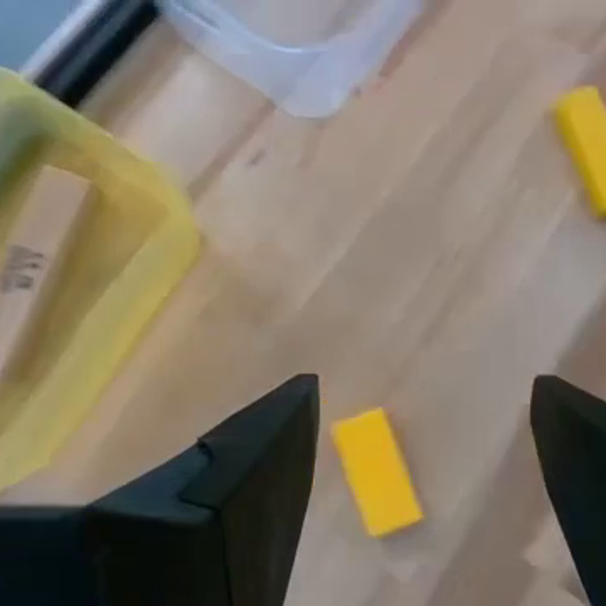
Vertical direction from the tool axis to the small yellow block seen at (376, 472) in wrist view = down
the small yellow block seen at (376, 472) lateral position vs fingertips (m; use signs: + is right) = -0.016
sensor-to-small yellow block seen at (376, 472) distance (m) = 0.284
